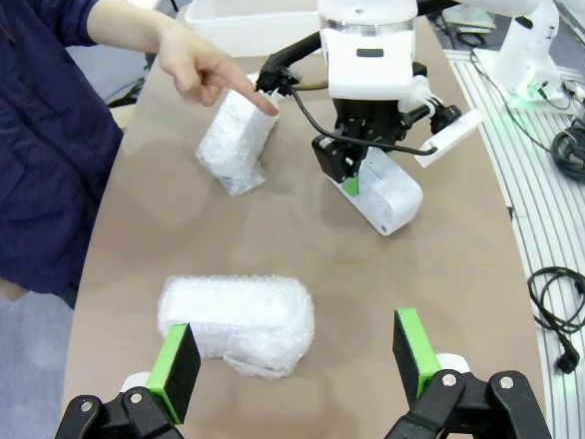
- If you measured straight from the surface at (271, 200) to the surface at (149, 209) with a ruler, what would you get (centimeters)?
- About 17.5 centimetres.
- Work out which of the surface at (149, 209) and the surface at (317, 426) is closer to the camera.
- The surface at (317, 426).
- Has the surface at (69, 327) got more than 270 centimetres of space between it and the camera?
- No.
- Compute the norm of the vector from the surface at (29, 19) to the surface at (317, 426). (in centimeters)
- About 63.9 centimetres.
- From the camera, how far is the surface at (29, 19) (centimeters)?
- About 35.5 centimetres.
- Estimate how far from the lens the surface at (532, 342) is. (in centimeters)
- About 36.3 centimetres.
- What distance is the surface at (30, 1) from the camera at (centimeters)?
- About 35.7 centimetres.
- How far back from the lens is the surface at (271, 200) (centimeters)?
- About 48.6 centimetres.
